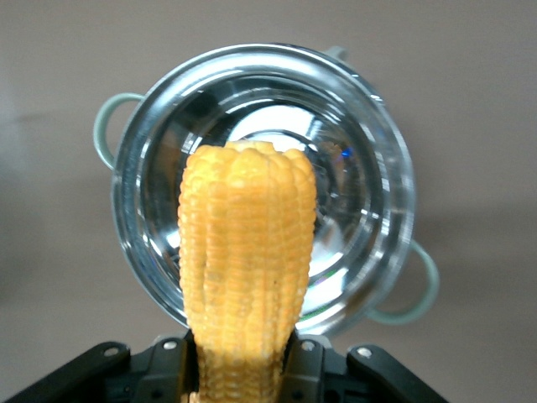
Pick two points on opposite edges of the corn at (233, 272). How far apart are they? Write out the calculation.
True size: about 4.7 cm
Edge pixels: (180, 272), (307, 272)
Size in pixels = 307 - 180 = 127 px
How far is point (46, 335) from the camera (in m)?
0.473
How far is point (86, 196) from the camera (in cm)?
42.9
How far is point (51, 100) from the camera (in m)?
0.420
